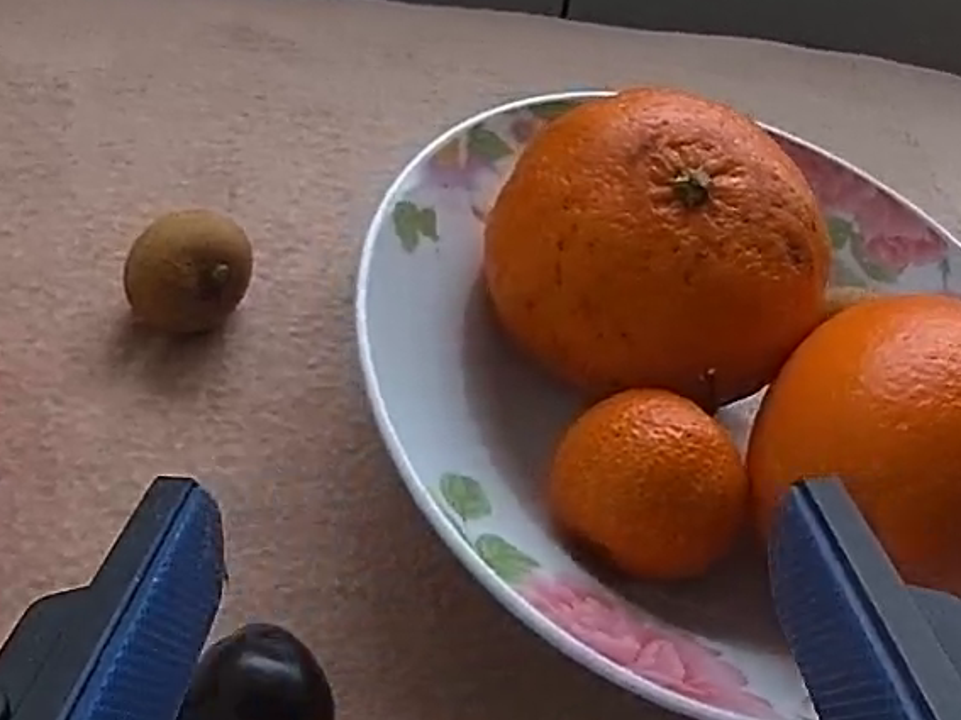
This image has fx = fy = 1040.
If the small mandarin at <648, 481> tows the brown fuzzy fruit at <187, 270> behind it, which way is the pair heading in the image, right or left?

right

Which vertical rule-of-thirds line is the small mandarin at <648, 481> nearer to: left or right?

right

